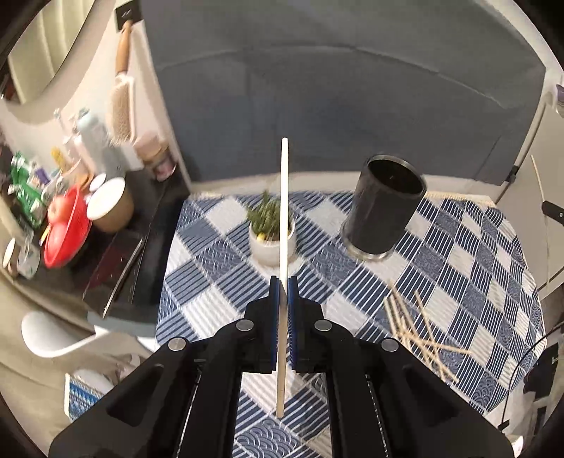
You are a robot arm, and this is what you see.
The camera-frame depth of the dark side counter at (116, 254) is 30.6 cm.
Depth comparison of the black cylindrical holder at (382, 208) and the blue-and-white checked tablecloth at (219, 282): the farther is the blue-and-white checked tablecloth.
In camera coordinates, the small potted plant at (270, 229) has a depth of 32.5 cm.
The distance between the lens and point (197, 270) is 37.1 cm.
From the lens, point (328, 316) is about 32.0 cm away.
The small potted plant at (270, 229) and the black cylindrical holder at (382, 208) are 16.8 cm apart.
